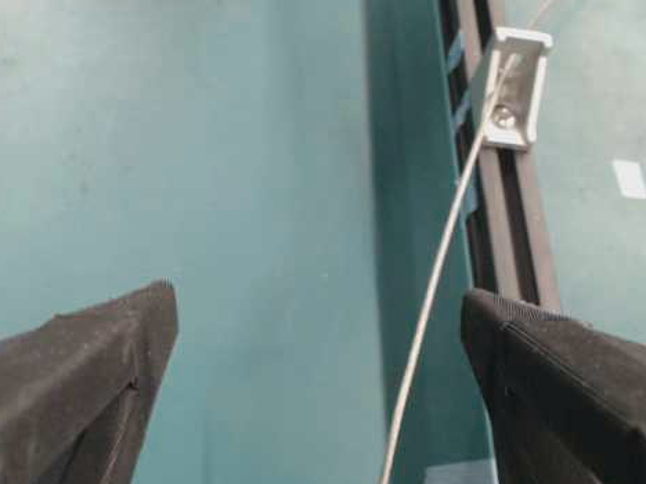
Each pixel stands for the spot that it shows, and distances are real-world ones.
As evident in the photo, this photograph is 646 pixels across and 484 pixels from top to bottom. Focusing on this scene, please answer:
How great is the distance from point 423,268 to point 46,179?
133 millimetres

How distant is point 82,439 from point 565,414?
0.071m

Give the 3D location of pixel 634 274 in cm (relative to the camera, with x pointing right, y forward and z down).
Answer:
(11.4, 32.5, 1.2)

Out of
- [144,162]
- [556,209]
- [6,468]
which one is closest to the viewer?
[6,468]

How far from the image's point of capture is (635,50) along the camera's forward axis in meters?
0.397

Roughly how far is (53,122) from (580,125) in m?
0.208

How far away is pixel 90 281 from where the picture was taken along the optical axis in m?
0.280

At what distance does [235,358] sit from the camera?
0.900ft

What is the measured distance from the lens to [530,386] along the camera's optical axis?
0.446ft

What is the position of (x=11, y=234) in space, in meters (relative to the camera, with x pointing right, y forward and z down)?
(-0.101, 0.284, -0.003)

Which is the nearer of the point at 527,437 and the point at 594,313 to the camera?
the point at 527,437

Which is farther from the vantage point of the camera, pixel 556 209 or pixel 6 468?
pixel 556 209

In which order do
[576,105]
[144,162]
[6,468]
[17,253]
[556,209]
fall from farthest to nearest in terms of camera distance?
[576,105]
[556,209]
[144,162]
[17,253]
[6,468]

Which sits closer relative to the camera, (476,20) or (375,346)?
(375,346)

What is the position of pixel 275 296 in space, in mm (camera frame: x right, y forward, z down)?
(-16, 290, 18)

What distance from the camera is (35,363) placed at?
4.38 inches

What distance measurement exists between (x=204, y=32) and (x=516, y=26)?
13.8cm

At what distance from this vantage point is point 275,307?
0.287 meters

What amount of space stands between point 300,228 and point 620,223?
0.409 feet

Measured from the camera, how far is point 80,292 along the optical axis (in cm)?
27.7

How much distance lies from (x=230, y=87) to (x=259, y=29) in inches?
1.39

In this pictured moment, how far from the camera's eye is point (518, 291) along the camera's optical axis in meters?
0.267

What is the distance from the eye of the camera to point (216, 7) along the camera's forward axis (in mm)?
361
